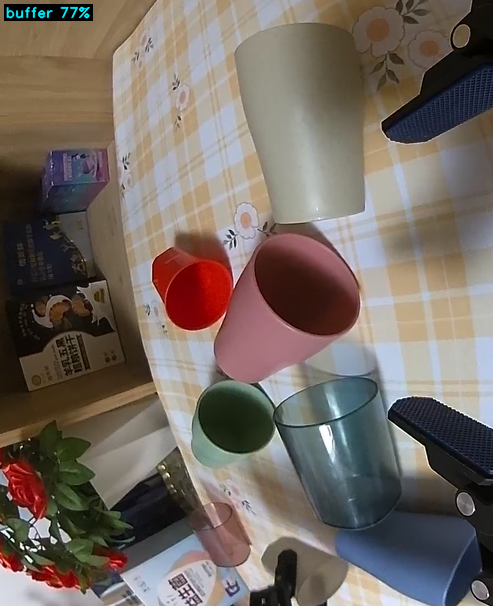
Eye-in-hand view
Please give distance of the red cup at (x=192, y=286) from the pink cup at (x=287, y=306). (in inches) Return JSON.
{"result_in": 4.5}
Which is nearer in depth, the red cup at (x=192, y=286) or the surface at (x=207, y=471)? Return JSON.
{"result": "red cup at (x=192, y=286)"}
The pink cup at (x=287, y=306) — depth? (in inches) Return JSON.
{"result_in": 9.6}
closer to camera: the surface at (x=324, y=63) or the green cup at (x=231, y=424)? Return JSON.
{"result": "surface at (x=324, y=63)"}
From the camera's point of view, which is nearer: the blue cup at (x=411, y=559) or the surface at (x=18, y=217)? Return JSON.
{"result": "blue cup at (x=411, y=559)"}
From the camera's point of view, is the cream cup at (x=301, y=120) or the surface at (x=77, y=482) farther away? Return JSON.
{"result": "surface at (x=77, y=482)"}
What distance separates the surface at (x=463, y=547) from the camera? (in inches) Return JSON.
{"result_in": 5.4}
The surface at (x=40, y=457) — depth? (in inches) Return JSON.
{"result_in": 14.5}
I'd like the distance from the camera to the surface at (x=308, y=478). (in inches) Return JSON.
{"result_in": 7.7}
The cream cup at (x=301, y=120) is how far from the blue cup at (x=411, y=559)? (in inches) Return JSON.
{"result_in": 10.4}
